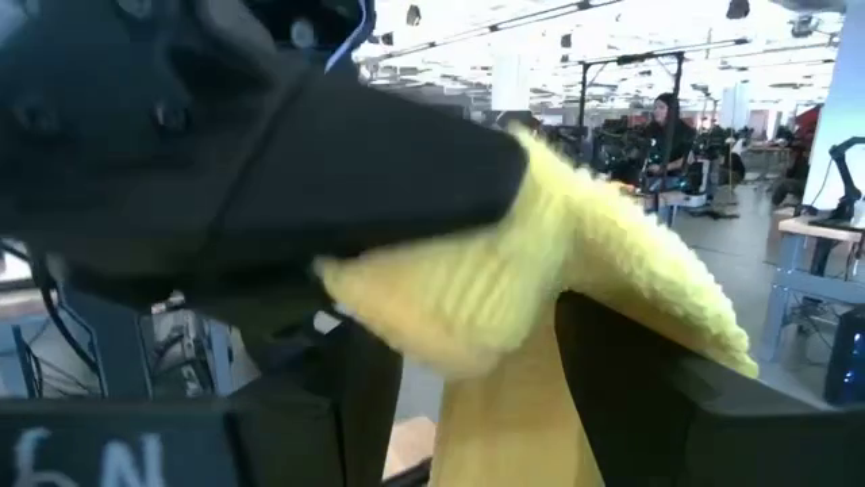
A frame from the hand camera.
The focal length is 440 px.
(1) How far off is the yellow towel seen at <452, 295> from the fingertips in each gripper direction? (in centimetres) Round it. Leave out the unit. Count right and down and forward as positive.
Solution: (-1, -2, -4)
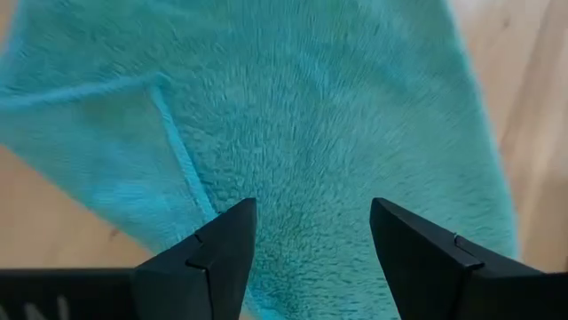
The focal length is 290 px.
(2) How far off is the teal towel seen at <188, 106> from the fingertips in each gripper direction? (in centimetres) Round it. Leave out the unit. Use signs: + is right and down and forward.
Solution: (-6, -3, 4)
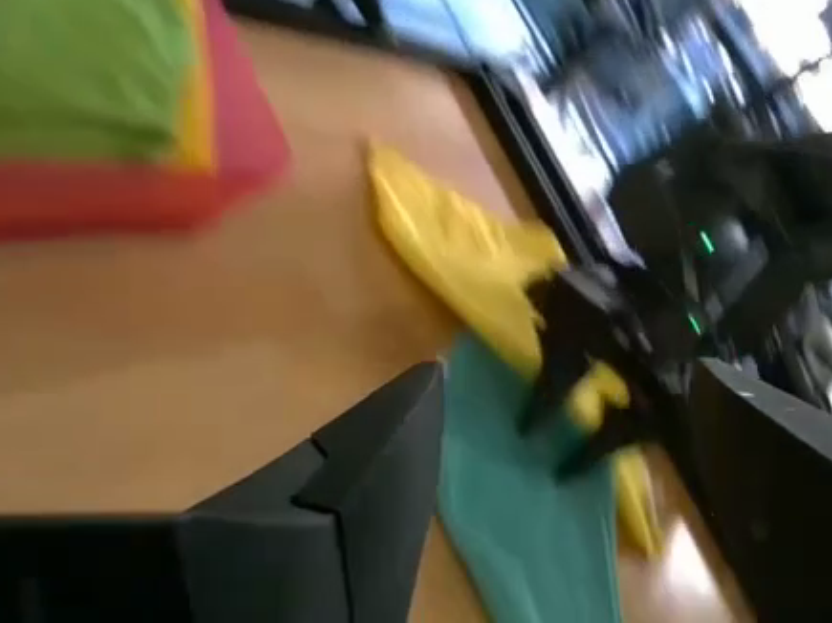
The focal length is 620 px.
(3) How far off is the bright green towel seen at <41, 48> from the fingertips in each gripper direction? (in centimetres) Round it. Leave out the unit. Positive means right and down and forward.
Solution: (-20, -6, 17)
